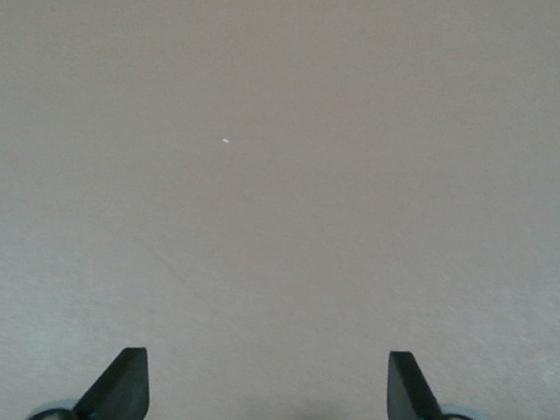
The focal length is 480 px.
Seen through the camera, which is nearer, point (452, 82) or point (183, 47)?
point (452, 82)

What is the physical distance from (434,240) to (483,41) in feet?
0.471

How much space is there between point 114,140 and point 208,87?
6.8 cm

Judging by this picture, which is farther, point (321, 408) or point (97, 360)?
point (97, 360)

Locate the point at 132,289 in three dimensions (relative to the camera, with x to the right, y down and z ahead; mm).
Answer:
(-79, 43, 259)

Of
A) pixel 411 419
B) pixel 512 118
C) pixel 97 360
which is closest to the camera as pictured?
pixel 411 419

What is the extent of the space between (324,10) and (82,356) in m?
0.263

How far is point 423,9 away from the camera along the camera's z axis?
316mm

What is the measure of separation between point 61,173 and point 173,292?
110mm

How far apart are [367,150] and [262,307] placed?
109 mm

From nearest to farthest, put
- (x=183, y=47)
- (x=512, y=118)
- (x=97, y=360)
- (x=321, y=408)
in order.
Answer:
(x=321, y=408), (x=97, y=360), (x=512, y=118), (x=183, y=47)

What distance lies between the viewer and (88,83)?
323 millimetres

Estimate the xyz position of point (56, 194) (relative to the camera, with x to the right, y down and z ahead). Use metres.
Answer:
(-0.134, -0.010, 0.290)

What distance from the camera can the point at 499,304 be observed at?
231 mm

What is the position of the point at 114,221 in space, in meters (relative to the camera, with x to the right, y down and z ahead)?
(-0.095, 0.006, 0.277)

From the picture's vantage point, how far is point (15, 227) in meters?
0.284

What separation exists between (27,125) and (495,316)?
0.304 m

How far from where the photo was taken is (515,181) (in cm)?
25.7

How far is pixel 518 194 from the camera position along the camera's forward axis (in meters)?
0.253

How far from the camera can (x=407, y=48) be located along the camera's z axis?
11.96 inches

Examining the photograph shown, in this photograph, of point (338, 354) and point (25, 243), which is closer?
point (338, 354)

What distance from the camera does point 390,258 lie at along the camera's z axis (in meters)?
0.248

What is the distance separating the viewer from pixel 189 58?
32.2 cm
